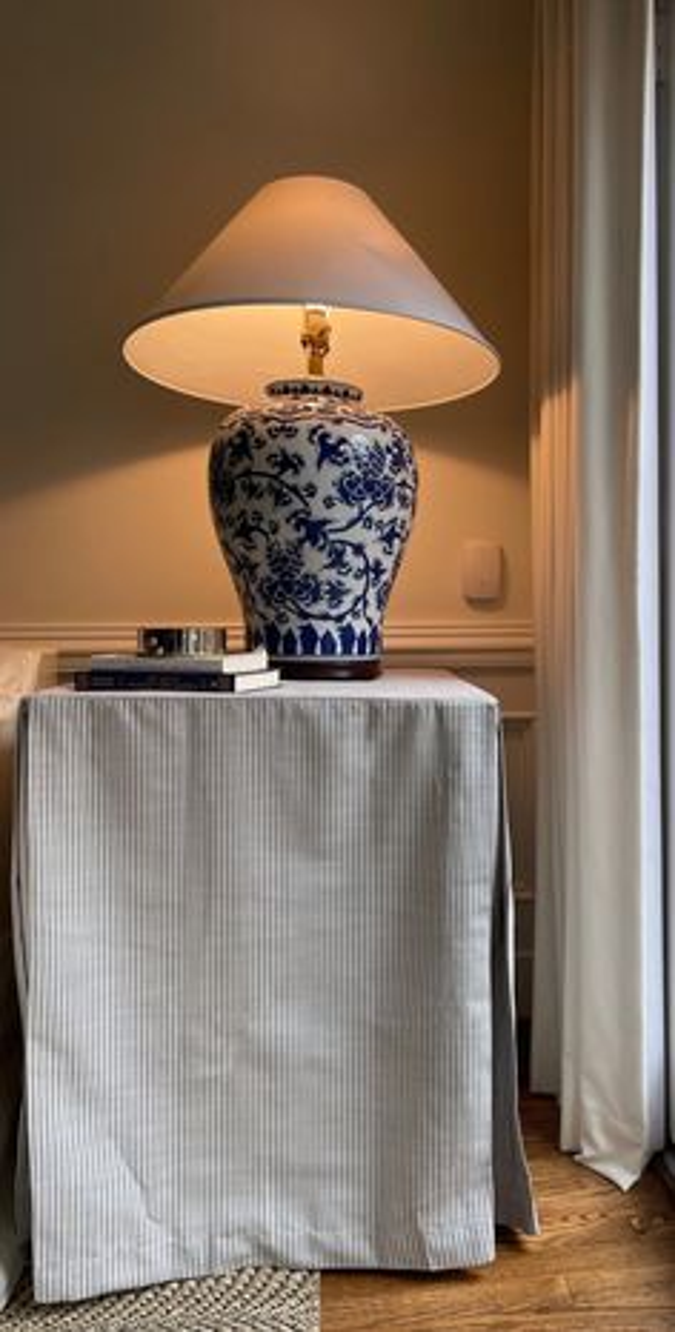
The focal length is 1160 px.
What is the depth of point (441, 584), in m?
1.971
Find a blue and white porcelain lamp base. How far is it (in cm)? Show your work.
Location: (313, 524)
Edges: (304, 378), (324, 676)
Size in the image = sqrt((324 - 304)^2 + (676 - 378)^2) = 299 px
True size ≈ 38.1 cm
Distance from the camera = focal length * true size / size in the image = 1160 * 38.1 / 299 = 147.8 cm
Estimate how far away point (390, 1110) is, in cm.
134.3
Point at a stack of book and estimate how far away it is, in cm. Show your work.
Location: (178, 673)
Edges: (75, 673), (278, 673)
Size in the image = 278 - 75 = 203 px
True size ≈ 23.4 cm
Distance from the camera = focal length * true size / size in the image = 1160 * 23.4 / 203 = 133.7 cm
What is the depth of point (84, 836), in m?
1.303
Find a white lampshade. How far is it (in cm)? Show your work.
Location: (296, 275)
Edges: (164, 298), (470, 321)
Size in the image = sqrt((470 - 164)^2 + (321 - 298)^2) = 307 px
True size ≈ 39.7 cm
Distance from the camera = focal length * true size / size in the image = 1160 * 39.7 / 307 = 150.0 cm
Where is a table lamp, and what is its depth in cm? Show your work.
Location: (301, 418)
Edges: (307, 178), (318, 676)
Size in the image = sqrt((318 - 307)^2 + (676 - 178)^2) = 498 px
True size ≈ 64.0 cm
Distance from the camera = focal length * true size / size in the image = 1160 * 64.0 / 498 = 149.1 cm
